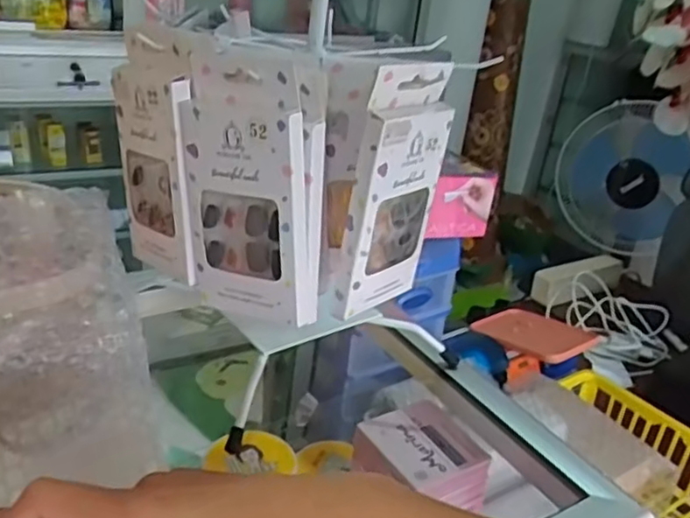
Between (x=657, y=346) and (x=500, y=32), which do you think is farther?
(x=500, y=32)

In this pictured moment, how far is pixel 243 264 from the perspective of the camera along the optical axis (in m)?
0.384

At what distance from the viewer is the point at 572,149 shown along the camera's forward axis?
1.912m

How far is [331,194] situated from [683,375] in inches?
30.25

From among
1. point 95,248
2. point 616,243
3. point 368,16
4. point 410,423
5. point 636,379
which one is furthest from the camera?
point 368,16

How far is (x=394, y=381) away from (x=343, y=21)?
1801 mm

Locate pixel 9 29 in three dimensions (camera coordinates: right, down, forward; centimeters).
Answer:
(-78.3, -53.6, 160.0)

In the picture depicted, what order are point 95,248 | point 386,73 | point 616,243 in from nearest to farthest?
point 386,73 → point 95,248 → point 616,243

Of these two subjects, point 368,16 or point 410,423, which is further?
point 368,16

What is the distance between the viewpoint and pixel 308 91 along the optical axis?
34.7 centimetres

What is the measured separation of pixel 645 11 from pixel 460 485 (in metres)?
0.903

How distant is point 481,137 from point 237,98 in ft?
7.564

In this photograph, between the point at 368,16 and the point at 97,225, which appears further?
the point at 368,16

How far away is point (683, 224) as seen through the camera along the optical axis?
3.702ft

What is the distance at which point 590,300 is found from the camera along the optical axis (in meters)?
1.071

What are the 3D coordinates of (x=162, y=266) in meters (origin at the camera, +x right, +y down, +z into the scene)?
(-0.111, 0.005, 0.417)

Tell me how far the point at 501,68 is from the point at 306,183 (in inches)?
90.79

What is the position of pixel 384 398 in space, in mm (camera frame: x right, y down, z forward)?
(40, 141, 691)

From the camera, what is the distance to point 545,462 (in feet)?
1.472

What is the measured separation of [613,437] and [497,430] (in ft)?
0.940

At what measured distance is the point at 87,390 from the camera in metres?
0.383

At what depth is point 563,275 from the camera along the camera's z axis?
3.714ft

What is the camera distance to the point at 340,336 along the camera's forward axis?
27.82 inches
